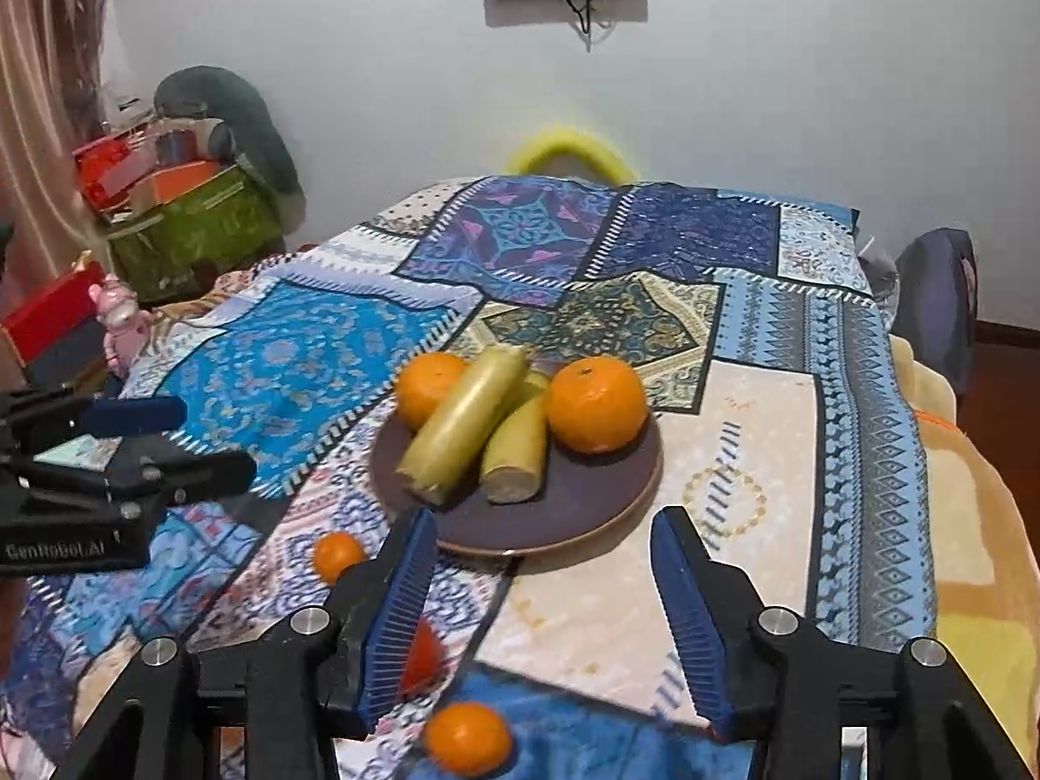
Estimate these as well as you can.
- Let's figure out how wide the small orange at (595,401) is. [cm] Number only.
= 6.2
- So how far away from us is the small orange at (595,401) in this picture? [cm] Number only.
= 32.4
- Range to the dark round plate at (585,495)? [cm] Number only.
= 32.0
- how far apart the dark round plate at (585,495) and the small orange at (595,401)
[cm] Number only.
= 5.8
